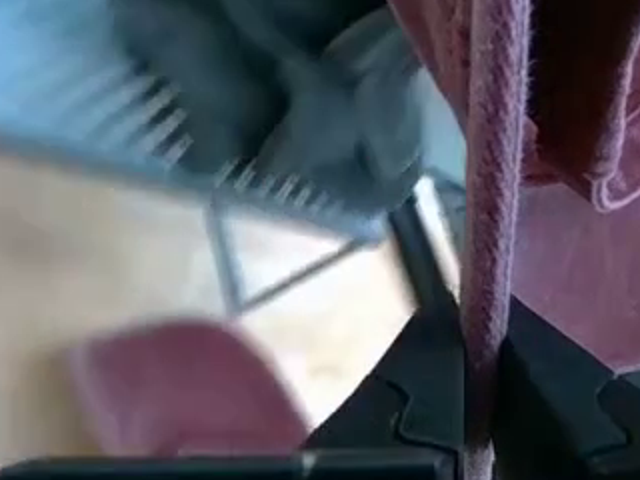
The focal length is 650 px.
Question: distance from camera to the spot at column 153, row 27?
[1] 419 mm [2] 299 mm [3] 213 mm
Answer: [2]

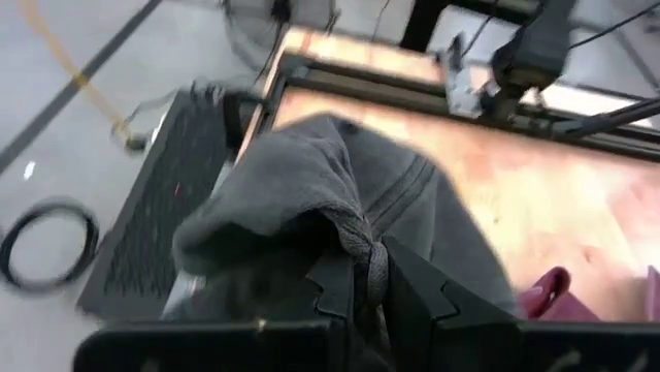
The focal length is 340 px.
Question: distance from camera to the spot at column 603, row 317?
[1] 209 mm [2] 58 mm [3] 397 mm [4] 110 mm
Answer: [3]

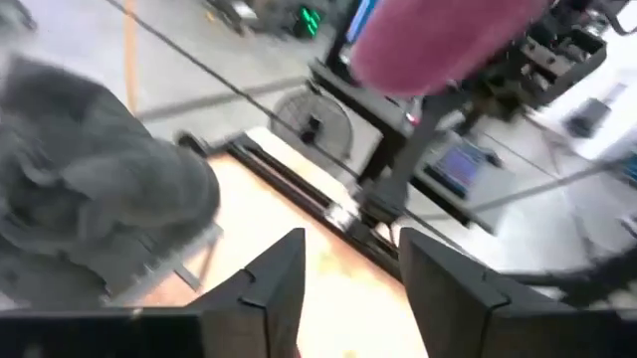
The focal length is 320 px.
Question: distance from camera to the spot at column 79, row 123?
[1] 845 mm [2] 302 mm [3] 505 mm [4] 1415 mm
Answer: [2]

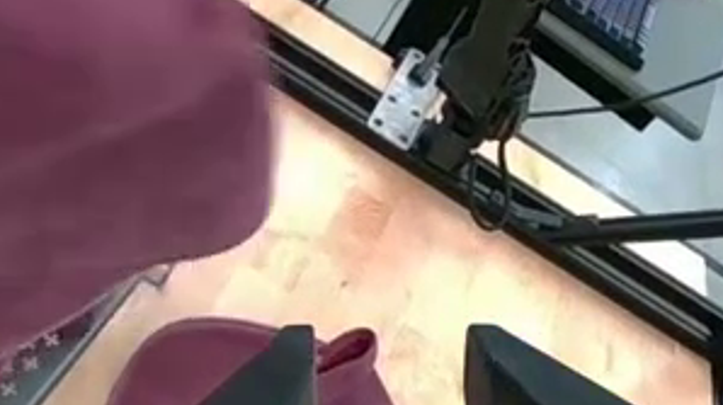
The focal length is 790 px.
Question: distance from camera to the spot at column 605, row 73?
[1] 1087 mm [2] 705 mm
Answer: [1]

